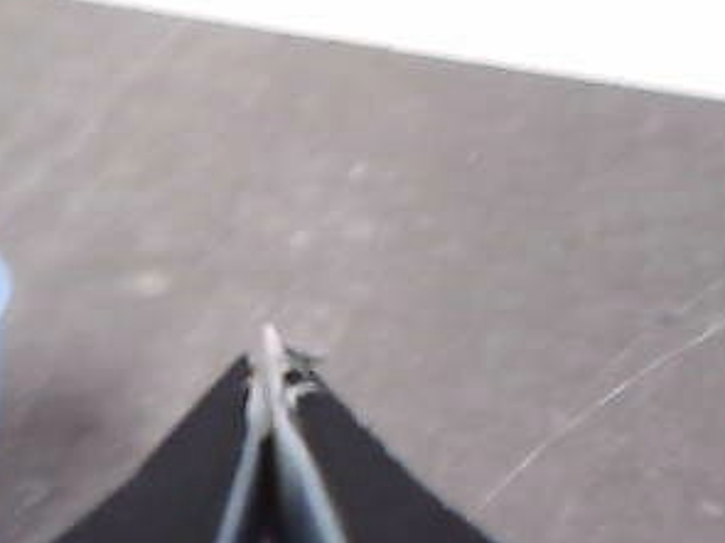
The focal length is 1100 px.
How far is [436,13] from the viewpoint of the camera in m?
0.76

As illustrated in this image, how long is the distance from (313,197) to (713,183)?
0.784ft

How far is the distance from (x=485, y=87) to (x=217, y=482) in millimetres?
669

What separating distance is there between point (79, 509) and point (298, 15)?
0.46m

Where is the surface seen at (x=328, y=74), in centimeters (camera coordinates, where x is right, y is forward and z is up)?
(-2.3, 73.3, 13.2)

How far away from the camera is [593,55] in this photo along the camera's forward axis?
0.76 metres

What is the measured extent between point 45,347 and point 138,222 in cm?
10.9

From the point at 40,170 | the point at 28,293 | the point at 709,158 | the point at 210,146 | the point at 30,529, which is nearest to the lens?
the point at 30,529

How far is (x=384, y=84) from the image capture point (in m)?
0.73

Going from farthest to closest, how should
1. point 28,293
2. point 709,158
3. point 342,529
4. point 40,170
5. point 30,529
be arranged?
point 709,158 → point 40,170 → point 28,293 → point 30,529 → point 342,529

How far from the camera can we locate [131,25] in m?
0.77

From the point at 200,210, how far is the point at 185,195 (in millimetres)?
16

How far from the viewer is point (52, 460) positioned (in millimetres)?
425

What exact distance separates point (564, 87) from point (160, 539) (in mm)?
702

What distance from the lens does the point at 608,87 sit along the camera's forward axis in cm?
76.5

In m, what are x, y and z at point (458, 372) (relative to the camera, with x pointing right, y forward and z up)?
(0.042, 0.498, -0.044)

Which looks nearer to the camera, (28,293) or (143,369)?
(143,369)

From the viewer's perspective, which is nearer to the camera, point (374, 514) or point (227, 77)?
point (374, 514)

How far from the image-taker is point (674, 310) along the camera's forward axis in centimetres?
55.6

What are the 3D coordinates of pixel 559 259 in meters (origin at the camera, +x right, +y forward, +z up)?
(0.101, 0.582, 0.007)

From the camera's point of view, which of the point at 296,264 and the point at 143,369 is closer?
the point at 143,369

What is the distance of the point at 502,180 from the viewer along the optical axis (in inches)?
25.26

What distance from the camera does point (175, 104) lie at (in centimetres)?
67.5
